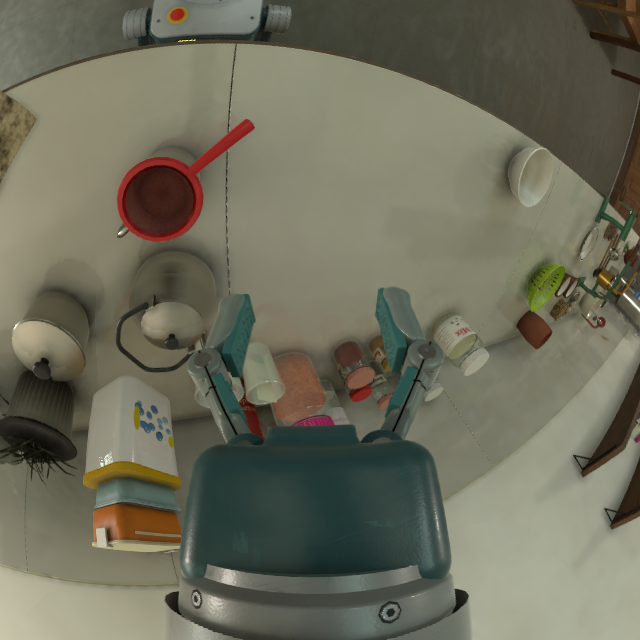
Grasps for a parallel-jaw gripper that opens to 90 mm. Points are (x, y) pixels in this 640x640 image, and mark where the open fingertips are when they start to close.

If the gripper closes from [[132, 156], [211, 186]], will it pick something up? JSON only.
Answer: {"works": true}

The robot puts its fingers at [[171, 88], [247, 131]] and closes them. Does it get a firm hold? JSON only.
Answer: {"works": false, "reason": "off_balance"}

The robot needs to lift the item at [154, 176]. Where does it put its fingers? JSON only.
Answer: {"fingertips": [[140, 150], [210, 197]]}

